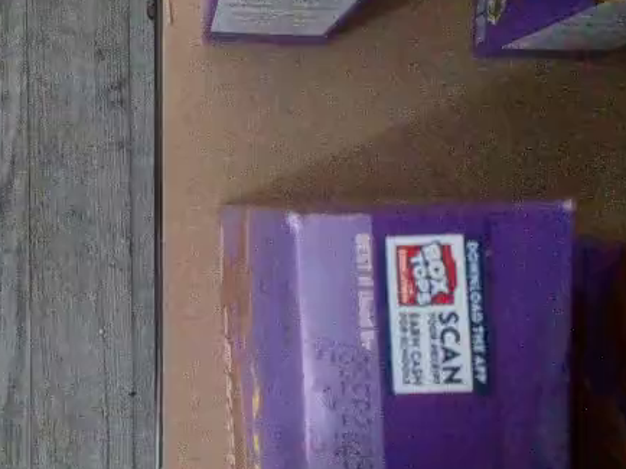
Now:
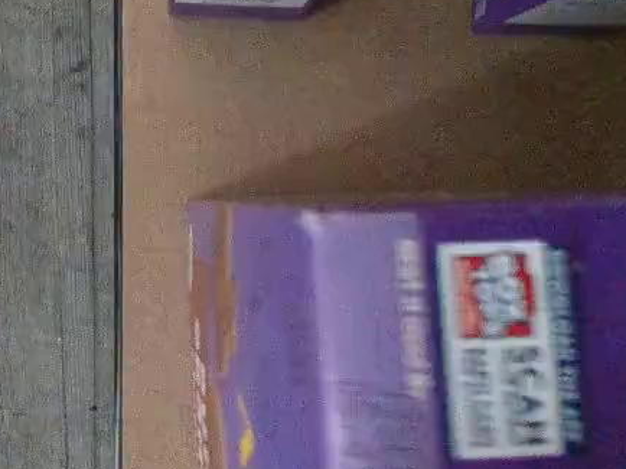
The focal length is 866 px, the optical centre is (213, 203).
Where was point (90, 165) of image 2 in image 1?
[128, 173]
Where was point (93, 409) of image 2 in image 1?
[131, 394]
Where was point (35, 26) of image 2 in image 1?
[79, 49]
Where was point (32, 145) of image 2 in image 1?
[76, 155]
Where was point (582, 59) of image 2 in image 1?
[572, 79]
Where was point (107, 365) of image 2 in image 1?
[144, 355]
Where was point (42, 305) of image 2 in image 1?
[85, 300]
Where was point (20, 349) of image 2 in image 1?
[66, 340]
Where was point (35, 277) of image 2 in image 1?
[79, 275]
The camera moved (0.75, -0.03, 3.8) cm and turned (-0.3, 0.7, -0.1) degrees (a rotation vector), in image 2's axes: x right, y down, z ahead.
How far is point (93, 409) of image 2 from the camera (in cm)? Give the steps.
Match in image 1: (131, 394)
Lens distortion: small
Without the rotation = (131, 394) rotated by (0.3, -0.7, 0.1) degrees = (120, 389)
Parallax in x = 120 - 93 = 27 px
Pixels from centre = 120 - 213 = -93 px
Depth = (focal length × move right - pixels from centre × move ahead) / parallax = (866 × 0.75 - (-93) × 3.8) / 27 = (649.5 - (-353.4)) / 27 = 1002.9 / 27 = 37.1 cm
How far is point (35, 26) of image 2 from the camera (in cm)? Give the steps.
Match in image 1: (79, 49)
Lens distortion: small
Without the rotation = (79, 49) rotated by (0.3, -0.7, 0.1) degrees = (68, 44)
Parallax in x = 68 - 35 = 33 px
Pixels from centre = 68 - 213 = -145 px
Depth = (focal length × move right - pixels from centre × move ahead) / parallax = (866 × 0.75 - (-145) × 3.8) / 33 = (649.5 - (-551)) / 33 = 1200.5 / 33 = 36.4 cm
